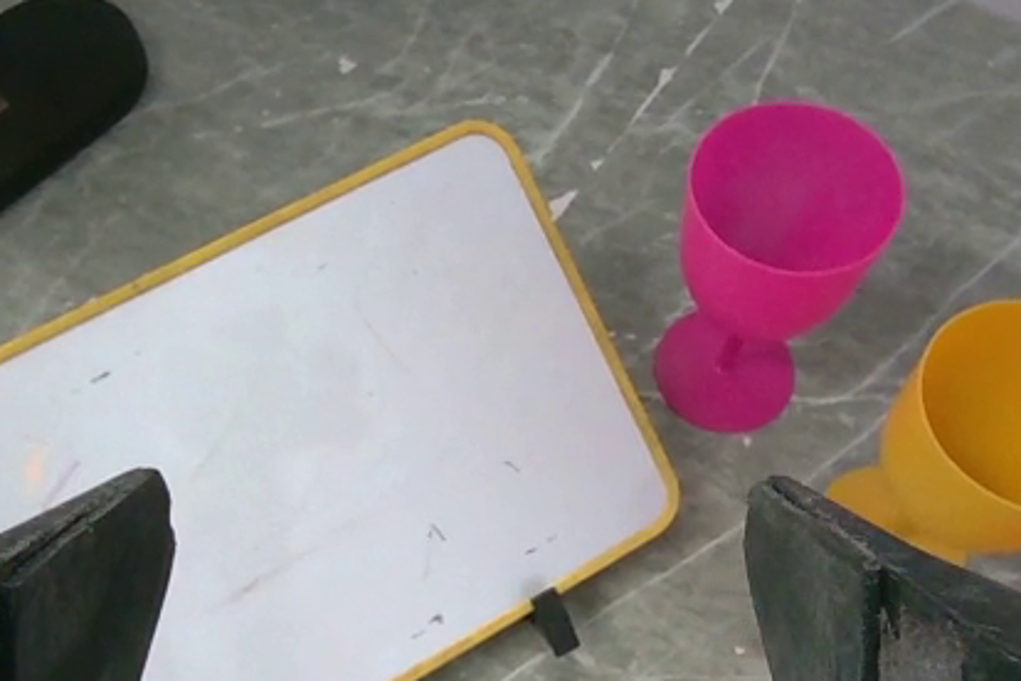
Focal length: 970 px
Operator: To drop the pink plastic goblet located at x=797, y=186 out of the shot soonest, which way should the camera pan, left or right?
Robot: Left.
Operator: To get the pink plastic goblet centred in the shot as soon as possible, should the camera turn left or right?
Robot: Right.
